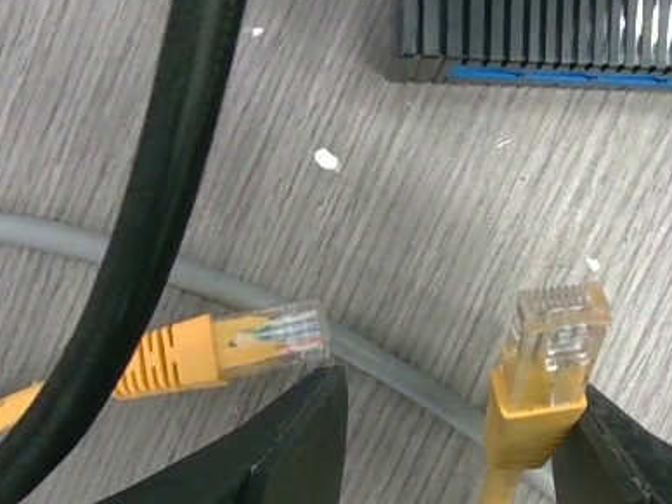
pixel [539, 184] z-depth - 160 millimetres.
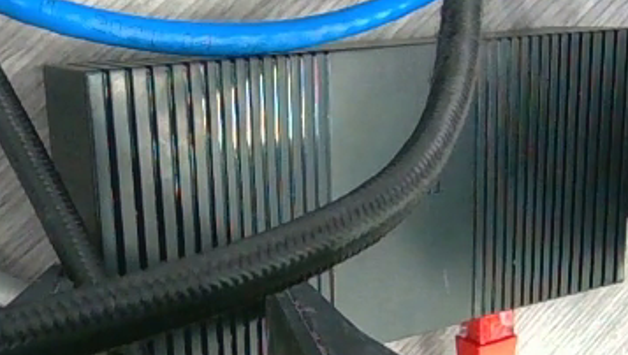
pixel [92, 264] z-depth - 125 millimetres.
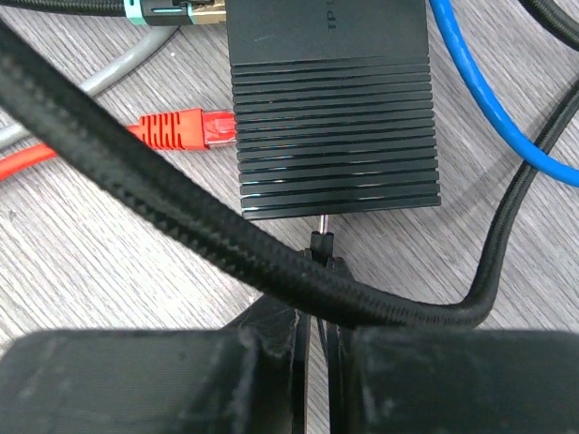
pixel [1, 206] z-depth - 164 millimetres.
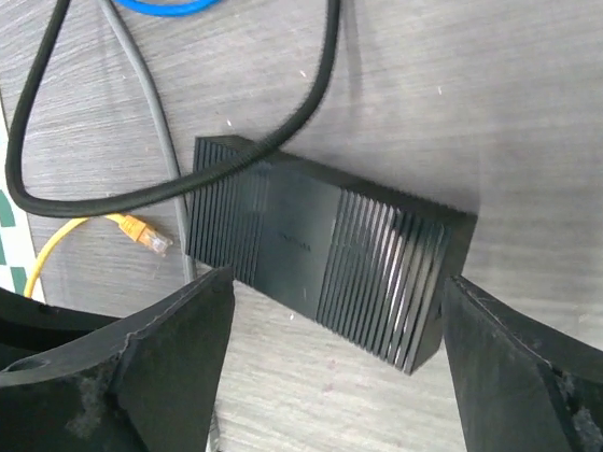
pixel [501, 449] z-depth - 89 millimetres.
